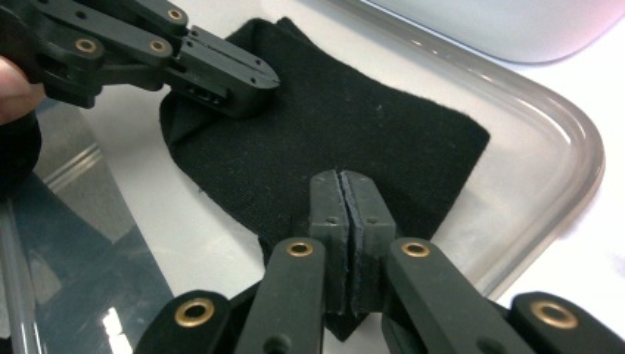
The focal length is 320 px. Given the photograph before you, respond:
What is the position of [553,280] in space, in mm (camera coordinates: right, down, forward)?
(80, 34, 105)

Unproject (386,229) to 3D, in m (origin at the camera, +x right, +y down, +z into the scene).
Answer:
(0.017, 0.012, 0.072)

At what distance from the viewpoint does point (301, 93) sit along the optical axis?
0.13 metres

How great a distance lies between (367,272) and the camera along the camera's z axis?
0.07 metres

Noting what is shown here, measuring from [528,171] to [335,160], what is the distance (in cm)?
7.7

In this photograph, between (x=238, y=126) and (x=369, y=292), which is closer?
(x=369, y=292)

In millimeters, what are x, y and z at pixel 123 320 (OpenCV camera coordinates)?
(-76, 58, 129)

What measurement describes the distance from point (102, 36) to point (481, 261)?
15.0 cm

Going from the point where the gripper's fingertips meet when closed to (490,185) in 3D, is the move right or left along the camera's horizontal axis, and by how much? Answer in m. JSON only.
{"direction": "right", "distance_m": 0.061}

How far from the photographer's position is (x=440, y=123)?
9.9 centimetres

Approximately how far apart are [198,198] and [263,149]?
51 mm

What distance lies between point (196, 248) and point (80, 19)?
9.3 centimetres

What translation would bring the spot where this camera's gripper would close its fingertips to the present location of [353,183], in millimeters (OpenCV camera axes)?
(3, -7, -23)

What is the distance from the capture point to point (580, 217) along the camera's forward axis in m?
0.11

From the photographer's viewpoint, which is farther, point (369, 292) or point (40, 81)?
point (40, 81)

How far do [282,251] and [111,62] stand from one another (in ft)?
0.30

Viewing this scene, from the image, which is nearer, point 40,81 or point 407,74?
point 40,81

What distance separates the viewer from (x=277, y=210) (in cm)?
10.4

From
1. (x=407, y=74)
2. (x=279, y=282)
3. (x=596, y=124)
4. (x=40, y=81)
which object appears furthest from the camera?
(x=407, y=74)

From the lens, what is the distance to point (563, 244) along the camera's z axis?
0.11m

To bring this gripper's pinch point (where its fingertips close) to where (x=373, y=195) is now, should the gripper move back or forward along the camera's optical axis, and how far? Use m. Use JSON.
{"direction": "back", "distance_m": 0.029}

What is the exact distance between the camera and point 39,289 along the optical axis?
0.472 feet

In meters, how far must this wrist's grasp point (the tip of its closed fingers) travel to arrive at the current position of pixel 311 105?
0.04

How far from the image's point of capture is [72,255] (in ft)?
0.49

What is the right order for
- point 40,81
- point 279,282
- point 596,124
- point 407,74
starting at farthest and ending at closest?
point 407,74, point 596,124, point 40,81, point 279,282

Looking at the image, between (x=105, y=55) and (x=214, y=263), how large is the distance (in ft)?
0.28

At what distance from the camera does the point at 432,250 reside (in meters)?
0.07
